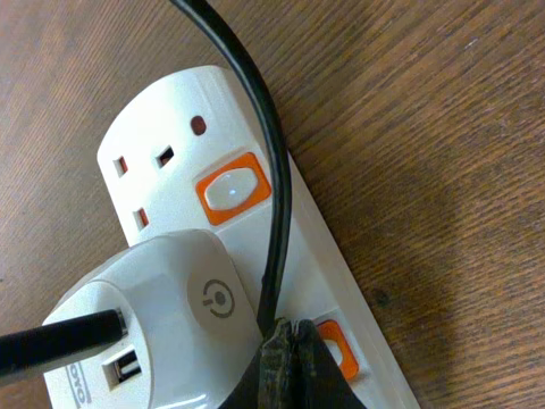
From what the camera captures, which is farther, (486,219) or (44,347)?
(486,219)

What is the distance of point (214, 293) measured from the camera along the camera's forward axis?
9.1 cm

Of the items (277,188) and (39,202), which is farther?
(39,202)

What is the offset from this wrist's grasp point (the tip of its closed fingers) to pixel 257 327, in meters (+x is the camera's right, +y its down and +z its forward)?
(-0.010, -0.003, 0.002)

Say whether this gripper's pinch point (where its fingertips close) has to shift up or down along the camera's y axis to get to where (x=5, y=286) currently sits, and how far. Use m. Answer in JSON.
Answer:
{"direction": "down", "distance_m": 0.024}

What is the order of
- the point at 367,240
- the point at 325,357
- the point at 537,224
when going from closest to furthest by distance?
the point at 325,357
the point at 537,224
the point at 367,240

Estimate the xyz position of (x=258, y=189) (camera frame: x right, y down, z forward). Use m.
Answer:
(-0.004, -0.005, 0.112)

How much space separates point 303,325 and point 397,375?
39 millimetres

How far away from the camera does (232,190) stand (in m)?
0.115

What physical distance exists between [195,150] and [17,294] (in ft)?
0.729

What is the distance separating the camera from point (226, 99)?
119 millimetres

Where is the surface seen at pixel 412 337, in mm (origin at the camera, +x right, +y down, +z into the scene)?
(43, 41, 110)

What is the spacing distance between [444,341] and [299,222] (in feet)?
0.182

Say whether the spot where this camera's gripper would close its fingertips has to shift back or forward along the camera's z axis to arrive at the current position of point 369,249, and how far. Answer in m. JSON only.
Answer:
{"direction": "forward", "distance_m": 0.022}

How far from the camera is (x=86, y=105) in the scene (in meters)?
0.209

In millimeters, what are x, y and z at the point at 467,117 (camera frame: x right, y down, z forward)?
(55, -25, 101)

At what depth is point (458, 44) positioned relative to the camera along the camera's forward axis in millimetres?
101

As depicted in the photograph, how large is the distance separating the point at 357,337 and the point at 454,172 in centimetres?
5.5

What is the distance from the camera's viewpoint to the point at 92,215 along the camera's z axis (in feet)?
0.683

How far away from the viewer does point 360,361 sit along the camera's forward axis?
0.096 m

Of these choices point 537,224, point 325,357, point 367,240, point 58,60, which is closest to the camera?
point 325,357

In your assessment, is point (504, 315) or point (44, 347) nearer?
point (44, 347)

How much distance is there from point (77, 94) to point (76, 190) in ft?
0.176

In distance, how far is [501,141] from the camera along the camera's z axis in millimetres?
96

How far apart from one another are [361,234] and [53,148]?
0.200 metres

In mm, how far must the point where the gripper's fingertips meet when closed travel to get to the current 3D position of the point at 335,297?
16

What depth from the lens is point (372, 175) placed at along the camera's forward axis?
0.116 m
